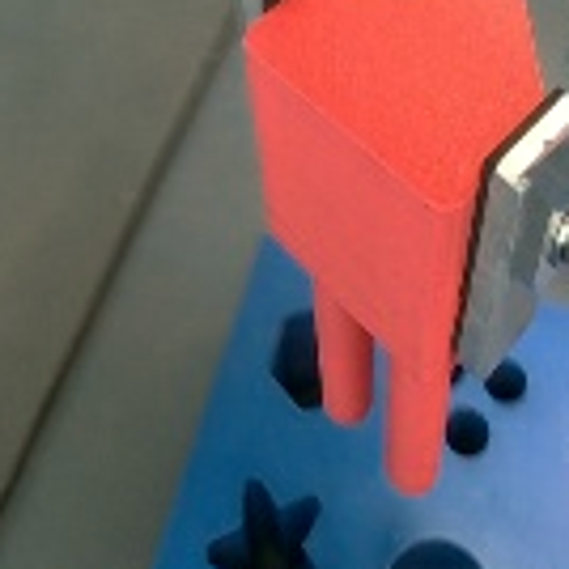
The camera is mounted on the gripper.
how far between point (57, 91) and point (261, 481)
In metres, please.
0.212 m.
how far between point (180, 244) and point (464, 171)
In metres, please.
0.297 m.
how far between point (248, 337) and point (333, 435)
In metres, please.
0.053 m.
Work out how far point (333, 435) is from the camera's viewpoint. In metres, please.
0.270 m.
